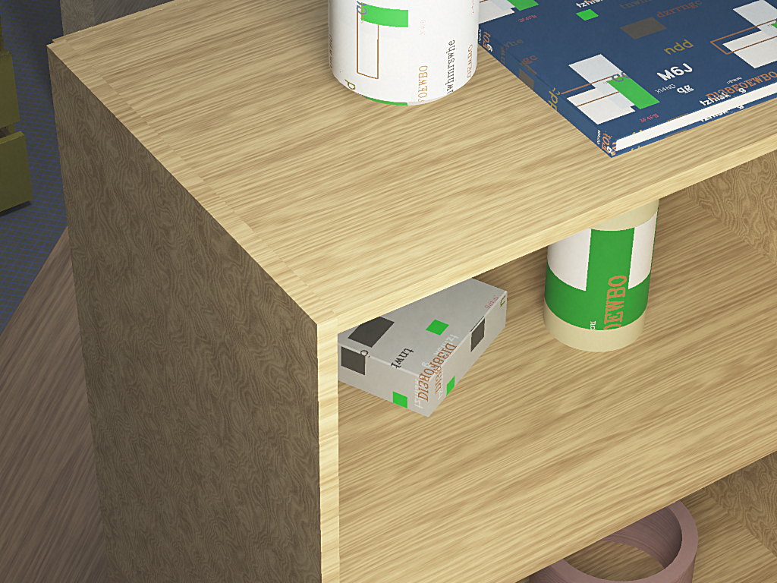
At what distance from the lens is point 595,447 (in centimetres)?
99.8

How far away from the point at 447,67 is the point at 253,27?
0.356 ft

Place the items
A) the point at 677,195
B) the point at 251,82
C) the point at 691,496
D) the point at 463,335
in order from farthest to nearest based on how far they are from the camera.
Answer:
the point at 691,496, the point at 677,195, the point at 463,335, the point at 251,82

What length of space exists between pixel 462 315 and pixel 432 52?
213mm

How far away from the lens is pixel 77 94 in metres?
0.898

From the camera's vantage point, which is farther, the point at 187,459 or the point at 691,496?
the point at 691,496

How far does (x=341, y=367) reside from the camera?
3.366 ft

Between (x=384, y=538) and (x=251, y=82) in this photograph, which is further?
(x=384, y=538)

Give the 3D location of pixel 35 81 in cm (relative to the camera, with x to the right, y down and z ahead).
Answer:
(-55.4, -32.9, 318.0)

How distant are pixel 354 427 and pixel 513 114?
0.687 feet

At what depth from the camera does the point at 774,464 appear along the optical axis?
1.178m

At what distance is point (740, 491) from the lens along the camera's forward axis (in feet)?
3.996

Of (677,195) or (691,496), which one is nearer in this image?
(677,195)

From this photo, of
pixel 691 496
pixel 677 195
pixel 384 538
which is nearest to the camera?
pixel 384 538

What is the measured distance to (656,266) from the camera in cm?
110.7

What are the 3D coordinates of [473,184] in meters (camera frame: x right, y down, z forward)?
(0.035, -0.044, 0.833)

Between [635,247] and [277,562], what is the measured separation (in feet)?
0.834

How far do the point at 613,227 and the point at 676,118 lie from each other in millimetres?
151

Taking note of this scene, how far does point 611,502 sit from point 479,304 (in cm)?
13.3

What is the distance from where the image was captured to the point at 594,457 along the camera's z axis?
3.256 ft

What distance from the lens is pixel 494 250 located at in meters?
0.799

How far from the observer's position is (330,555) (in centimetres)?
84.7

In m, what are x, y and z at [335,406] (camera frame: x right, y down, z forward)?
(-0.021, 0.045, 0.796)
